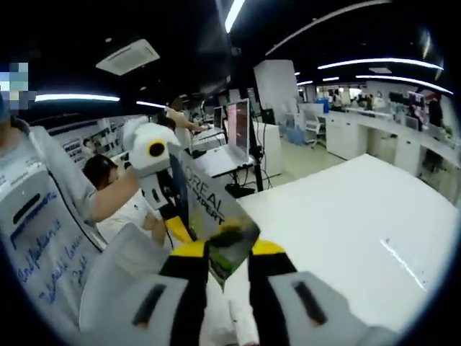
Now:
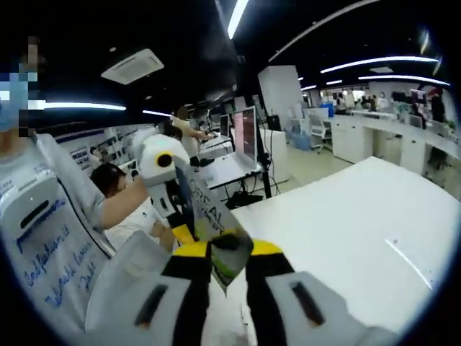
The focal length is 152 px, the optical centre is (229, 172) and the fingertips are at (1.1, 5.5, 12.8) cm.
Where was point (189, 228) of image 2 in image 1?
[183, 220]
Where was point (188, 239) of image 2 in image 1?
[181, 232]
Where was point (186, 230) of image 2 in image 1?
[180, 222]
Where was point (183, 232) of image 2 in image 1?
[176, 224]
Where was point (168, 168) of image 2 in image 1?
[161, 157]
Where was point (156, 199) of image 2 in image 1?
[148, 190]
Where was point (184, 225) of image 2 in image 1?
[177, 217]
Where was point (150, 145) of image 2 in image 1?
[142, 134]
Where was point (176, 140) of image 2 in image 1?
[169, 130]
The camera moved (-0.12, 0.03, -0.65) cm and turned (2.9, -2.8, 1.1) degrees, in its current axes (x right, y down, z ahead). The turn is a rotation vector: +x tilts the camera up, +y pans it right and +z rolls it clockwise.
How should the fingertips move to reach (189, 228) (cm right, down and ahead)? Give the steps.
In image 1: (183, 220)
Lens distortion: small
Corrected for the turn = (183, 220) rotated by (-2.9, 2.8, -1.1) degrees = (191, 229)
Shift in x = 191 - 189 = 2 px, too small to triangulate
Depth by eye ≈ 17.7 cm
Right of the camera ≈ -5.0 cm
Down from the camera ≈ 7.1 cm
Offset = (right, down, depth) - fingertips = (-5.0, 7.1, 17.7) - (1.1, 5.5, 12.8) = (-6.1, 1.6, 4.9) cm
If I closed now, would that point be between the fingertips? no
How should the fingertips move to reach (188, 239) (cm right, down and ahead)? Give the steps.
In image 1: (181, 232)
Lens distortion: small
Corrected for the turn = (181, 232) rotated by (-2.9, 2.8, -1.1) degrees = (189, 241)
Shift in y = 241 - 239 = 2 px, too small to triangulate
Depth by eye ≈ 16.9 cm
Right of the camera ≈ -5.0 cm
Down from the camera ≈ 8.2 cm
Offset = (right, down, depth) - fingertips = (-5.0, 8.2, 16.9) - (1.1, 5.5, 12.8) = (-6.1, 2.7, 4.1) cm
If I closed now, would that point be between the fingertips? no
